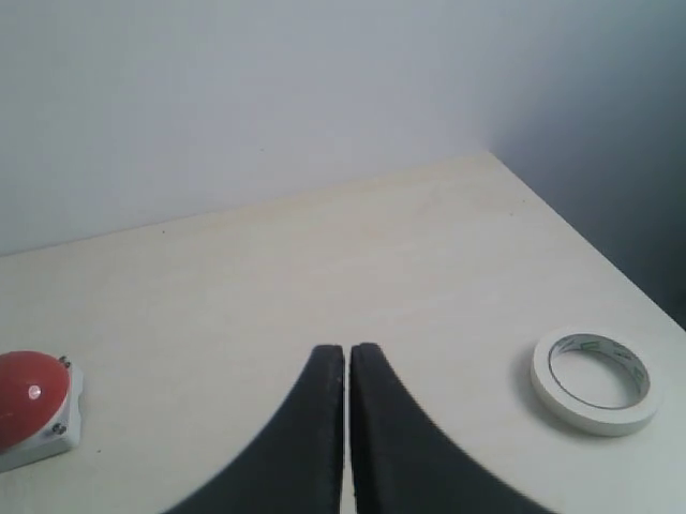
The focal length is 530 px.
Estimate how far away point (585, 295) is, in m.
0.550
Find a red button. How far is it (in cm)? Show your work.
Pixel: (34, 379)
Endpoints: (34, 351), (34, 433)
Size in the image = 433 − 351 = 82 px
True size ≈ 6.8 cm
Distance from the camera = focal length × true size / size in the image = 530 × 6.8 / 82 = 44.0 cm
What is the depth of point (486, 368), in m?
0.488
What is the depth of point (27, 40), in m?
0.533
